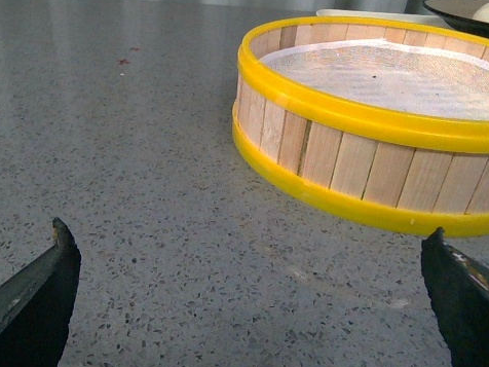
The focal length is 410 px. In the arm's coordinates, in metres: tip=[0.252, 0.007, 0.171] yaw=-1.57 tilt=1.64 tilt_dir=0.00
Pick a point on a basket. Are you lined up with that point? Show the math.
Basket: at (382, 167)
Going straight down, the gripper lands: below the picture
Gap right in the picture: about 0.080 m
Gap up in the picture: about 0.104 m
Picture right, in the arm's axes = (cos(yaw), sin(yaw)) = (cos(-1.57), sin(-1.57)) = (0.001, -1.000)
Picture up, in the arm's axes = (-sin(yaw), cos(yaw)) = (1.000, 0.001)
Move = gap right * picture right + gap up * picture up = 0.080 * (0.001, -1.000) + 0.104 * (1.000, 0.001) = (0.104, -0.080) m
New position = tip + move = (0.252, 0.007) + (0.104, -0.080) = (0.356, -0.073) m
Distance to move = sqrt(0.104^2 + (-0.080)^2) = 0.131 m
Lined up (within 0.02 m)? 0.131 >= 0.02, so no
